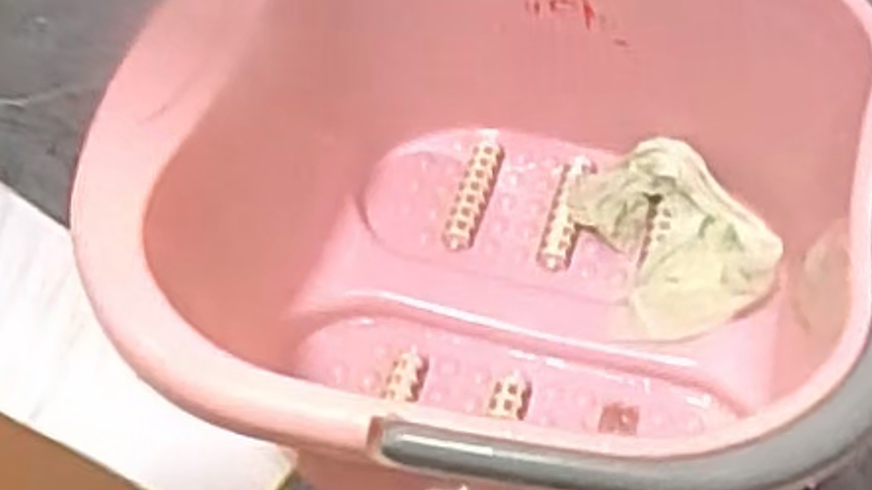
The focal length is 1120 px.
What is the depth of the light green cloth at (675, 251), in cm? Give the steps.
Edge pixels: (639, 142), (730, 321)
Physical size ≈ 12.3 cm
Apparent size = √((730 - 639)² + (321 - 142)²) = 201 px
Distance from the camera = focal length × physical size / apparent size = 1120 × 12.3 / 201 = 68.5 cm
